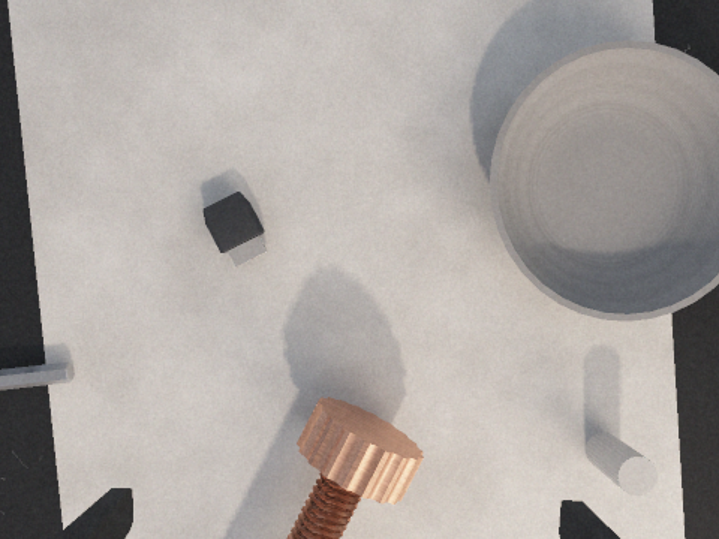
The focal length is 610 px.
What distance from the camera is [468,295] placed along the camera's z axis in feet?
0.887

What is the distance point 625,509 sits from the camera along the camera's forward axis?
278 millimetres

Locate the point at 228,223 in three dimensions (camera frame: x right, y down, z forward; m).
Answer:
(-0.055, -0.019, 0.256)

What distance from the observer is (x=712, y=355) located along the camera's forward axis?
27.7 centimetres

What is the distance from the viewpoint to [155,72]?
0.261 meters

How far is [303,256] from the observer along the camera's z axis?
26.6 centimetres

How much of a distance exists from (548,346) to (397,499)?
0.097 meters

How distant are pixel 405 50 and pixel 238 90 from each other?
74 mm

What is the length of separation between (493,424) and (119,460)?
0.166m

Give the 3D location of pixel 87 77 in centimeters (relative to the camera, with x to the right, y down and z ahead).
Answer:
(-11.6, -8.2, 25.9)

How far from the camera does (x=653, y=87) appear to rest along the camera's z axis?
259mm

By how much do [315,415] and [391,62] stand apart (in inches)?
6.04

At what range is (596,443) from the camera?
268mm

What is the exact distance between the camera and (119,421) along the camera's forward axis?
26.6 centimetres
